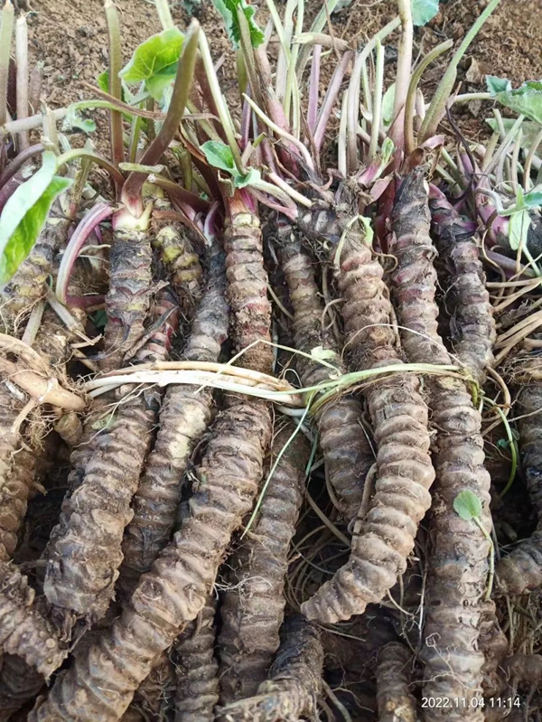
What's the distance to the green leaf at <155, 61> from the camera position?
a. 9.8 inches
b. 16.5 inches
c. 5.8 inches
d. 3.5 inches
b
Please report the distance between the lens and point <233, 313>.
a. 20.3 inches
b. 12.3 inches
a
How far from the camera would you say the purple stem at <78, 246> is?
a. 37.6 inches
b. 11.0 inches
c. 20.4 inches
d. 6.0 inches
c
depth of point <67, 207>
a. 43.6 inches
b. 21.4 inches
b
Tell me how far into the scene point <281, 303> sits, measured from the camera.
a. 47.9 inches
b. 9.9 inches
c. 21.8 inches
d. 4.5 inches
c
